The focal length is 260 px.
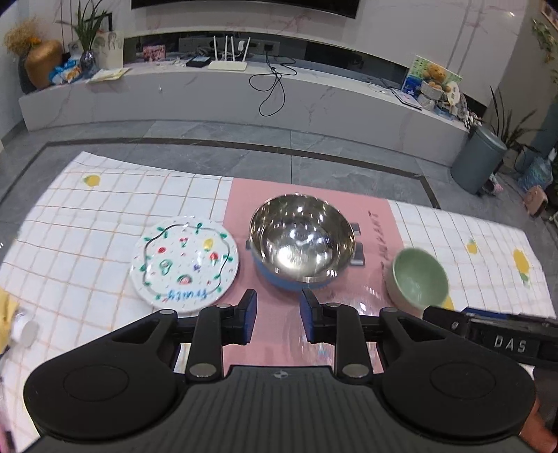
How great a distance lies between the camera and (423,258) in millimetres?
342

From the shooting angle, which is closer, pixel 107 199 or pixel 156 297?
pixel 156 297

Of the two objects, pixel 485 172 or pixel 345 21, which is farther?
pixel 485 172

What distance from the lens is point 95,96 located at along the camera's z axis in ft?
3.659

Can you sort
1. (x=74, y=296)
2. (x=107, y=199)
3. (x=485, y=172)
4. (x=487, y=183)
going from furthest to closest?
1. (x=487, y=183)
2. (x=485, y=172)
3. (x=107, y=199)
4. (x=74, y=296)

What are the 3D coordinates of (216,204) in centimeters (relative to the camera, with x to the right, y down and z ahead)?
(-10.1, -4.4, 40.5)

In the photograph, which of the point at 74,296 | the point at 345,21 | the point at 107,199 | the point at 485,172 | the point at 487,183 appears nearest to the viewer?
the point at 74,296

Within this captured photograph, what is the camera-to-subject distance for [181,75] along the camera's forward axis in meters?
1.102

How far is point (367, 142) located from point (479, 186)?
81.2cm

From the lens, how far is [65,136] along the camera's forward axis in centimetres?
115.5

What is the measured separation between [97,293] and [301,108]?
1284 mm

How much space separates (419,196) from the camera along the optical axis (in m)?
1.198

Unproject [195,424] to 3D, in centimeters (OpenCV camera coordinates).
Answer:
(-1.7, 3.9, 4.0)

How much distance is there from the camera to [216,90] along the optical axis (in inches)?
46.26

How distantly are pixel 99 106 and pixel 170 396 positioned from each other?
1.749m

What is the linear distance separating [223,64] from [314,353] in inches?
54.78

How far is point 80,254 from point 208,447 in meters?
0.397

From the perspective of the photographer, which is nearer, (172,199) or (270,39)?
(172,199)

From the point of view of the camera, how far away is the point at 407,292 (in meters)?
0.345

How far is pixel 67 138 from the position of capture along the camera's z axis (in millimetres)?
1140

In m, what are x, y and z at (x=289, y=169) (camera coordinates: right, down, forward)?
(0.043, -0.285, 1.152)

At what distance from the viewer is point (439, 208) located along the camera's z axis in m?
1.167

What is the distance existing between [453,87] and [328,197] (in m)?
1.538
